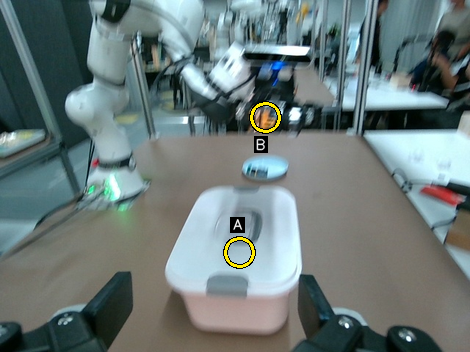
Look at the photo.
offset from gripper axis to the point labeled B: 65 millimetres right; 125 millimetres up
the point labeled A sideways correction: 19 millimetres right
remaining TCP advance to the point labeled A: 340 millimetres
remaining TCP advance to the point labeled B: 354 millimetres
